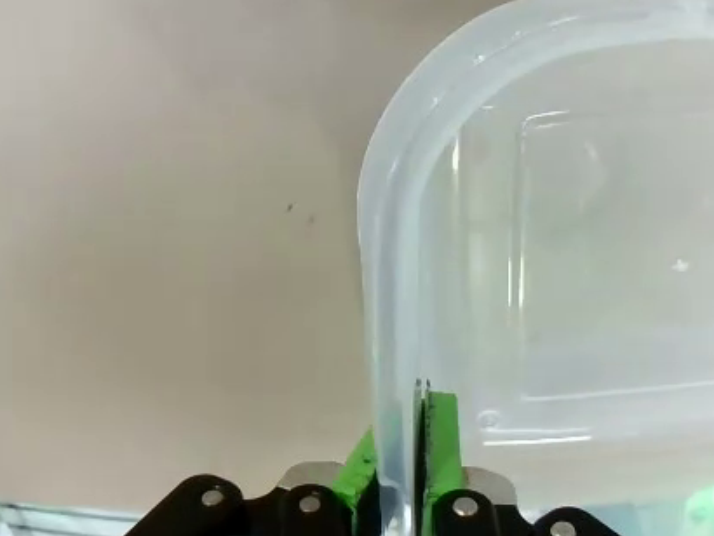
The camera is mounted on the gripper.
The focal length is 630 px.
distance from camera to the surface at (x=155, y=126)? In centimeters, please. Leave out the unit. 20
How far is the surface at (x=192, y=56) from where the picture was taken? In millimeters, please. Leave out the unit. 190
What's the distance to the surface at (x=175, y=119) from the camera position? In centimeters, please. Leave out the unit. 20
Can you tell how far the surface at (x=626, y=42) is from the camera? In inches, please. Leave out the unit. 7
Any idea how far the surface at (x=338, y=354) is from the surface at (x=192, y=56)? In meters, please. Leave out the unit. 0.12
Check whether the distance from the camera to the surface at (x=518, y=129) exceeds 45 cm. no
